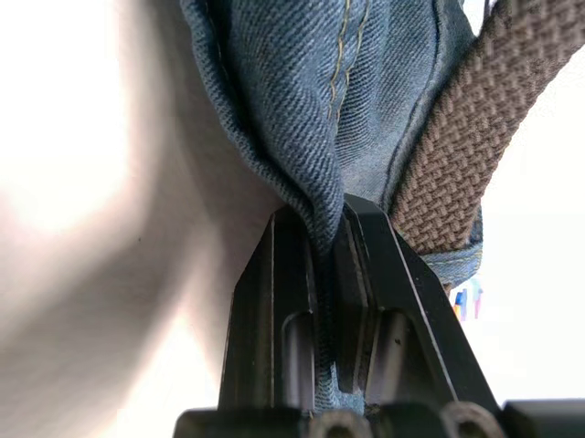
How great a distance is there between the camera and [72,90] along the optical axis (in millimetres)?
65

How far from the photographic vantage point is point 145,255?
0.080 meters

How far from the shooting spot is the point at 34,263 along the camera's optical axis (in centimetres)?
6.5

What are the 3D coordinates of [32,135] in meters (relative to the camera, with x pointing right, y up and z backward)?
(-0.046, 0.014, -0.062)

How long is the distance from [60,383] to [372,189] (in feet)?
0.298

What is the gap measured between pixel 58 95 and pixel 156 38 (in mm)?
22

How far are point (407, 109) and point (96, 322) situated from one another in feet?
0.304

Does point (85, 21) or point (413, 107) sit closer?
point (85, 21)

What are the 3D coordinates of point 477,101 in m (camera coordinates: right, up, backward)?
(0.051, 0.031, -0.096)

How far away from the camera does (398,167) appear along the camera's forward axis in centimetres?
10.7

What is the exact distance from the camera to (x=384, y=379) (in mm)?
63

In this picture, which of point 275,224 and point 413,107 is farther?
point 413,107

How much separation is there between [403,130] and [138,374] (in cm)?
9.4

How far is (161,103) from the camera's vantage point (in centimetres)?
7.6

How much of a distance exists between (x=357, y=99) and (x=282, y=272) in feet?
0.157

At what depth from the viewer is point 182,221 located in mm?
85

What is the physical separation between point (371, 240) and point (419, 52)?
5.4cm

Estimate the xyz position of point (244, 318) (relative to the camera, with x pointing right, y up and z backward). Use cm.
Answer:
(-0.8, -1.8, -5.9)

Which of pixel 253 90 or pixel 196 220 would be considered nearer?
pixel 253 90

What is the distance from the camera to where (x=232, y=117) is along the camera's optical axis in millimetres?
67

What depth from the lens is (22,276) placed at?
64 mm
